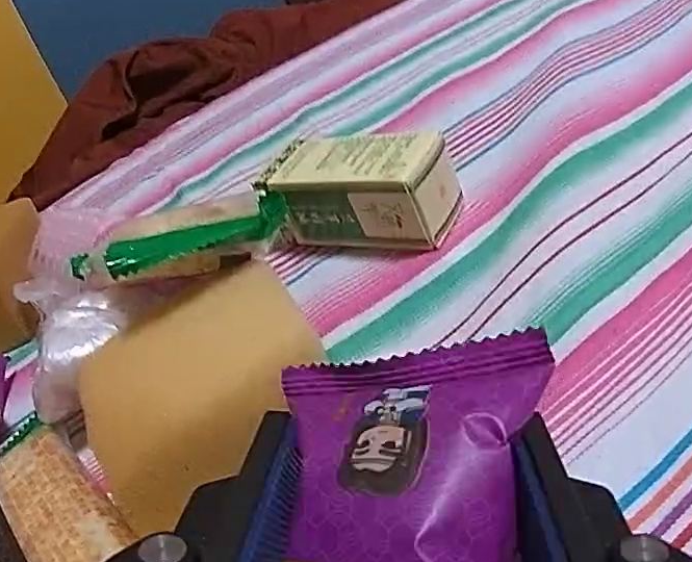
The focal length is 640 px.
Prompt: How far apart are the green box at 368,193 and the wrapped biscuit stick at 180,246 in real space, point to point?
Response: approx. 6.9 cm

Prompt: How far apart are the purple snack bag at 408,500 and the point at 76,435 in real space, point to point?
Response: approx. 15.3 cm

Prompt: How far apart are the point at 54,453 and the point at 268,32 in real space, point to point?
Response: approx. 55.7 cm

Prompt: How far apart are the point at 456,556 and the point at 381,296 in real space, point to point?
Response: approx. 12.2 cm

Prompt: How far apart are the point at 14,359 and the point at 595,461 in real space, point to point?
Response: approx. 25.8 cm

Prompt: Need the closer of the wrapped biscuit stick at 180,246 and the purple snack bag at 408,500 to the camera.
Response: the purple snack bag

